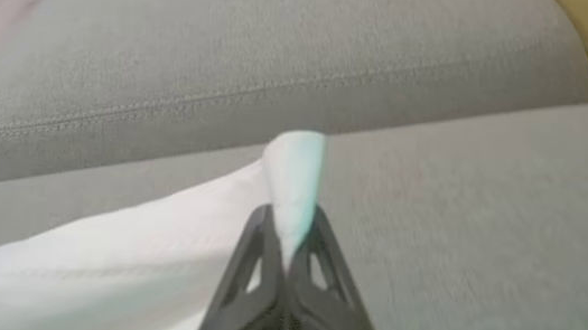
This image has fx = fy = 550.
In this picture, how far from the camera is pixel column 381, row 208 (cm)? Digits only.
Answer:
23.9
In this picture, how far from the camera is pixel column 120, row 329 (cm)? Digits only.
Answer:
11.7
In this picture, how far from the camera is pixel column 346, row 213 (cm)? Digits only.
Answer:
23.9
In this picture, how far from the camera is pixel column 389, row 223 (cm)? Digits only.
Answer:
23.0
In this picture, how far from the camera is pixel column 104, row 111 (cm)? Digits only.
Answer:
44.0
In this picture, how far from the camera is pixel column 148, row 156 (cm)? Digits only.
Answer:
43.7
